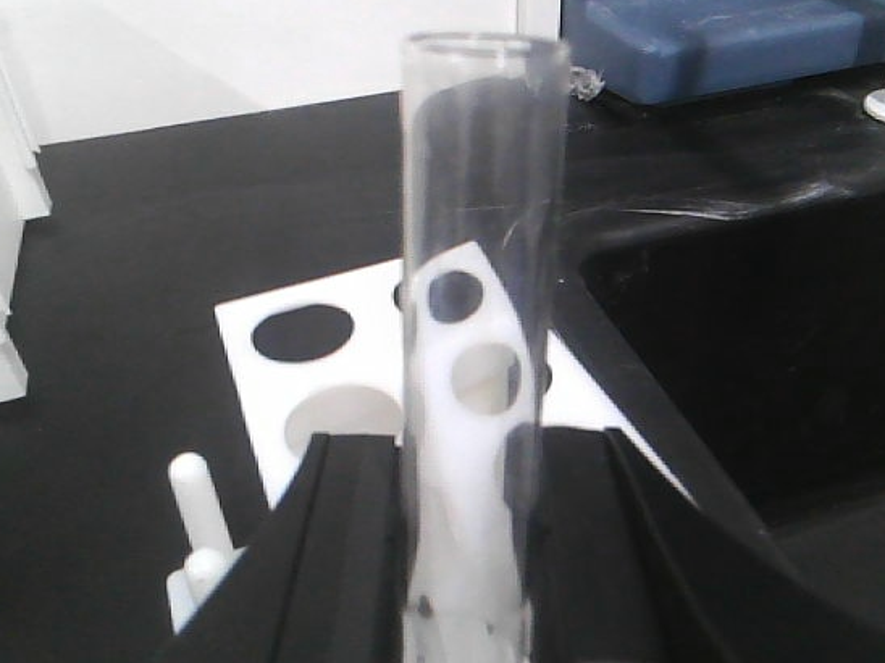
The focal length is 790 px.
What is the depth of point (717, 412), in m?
0.535
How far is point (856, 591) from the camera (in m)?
0.541
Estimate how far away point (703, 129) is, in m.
0.473
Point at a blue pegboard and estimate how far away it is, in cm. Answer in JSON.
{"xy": [685, 7], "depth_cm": 50.6}
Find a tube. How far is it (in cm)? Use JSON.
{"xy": [485, 95], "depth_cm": 8.6}
